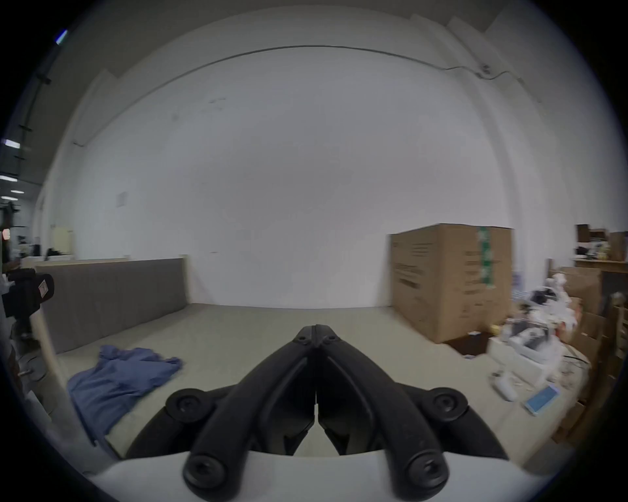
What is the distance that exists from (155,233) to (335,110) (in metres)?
1.842

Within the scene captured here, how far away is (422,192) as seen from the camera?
1.206 metres

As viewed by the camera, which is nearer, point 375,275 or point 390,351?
point 390,351

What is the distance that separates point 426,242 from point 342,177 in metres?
0.753

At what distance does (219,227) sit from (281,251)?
49.9 cm

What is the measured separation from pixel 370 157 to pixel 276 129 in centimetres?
75.1

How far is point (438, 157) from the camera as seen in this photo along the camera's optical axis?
3.907 ft

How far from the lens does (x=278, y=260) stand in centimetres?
124.1

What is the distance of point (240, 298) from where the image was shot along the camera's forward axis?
1.246 m

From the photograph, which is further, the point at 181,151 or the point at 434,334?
the point at 181,151

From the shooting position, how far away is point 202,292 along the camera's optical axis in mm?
1250

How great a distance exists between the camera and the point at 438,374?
0.410m

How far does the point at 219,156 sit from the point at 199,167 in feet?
0.656

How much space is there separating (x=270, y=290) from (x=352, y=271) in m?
0.574

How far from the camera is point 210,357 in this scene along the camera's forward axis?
54.8 cm

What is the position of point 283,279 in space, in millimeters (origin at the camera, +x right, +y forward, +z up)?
(-209, 1240, -192)

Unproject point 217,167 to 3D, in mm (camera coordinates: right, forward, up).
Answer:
(-759, 1236, 658)

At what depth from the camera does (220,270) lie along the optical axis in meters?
1.248

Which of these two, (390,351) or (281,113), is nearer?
(390,351)

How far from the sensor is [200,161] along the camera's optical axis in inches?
48.61

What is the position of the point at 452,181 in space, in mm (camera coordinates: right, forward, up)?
(1151, 1192, 583)
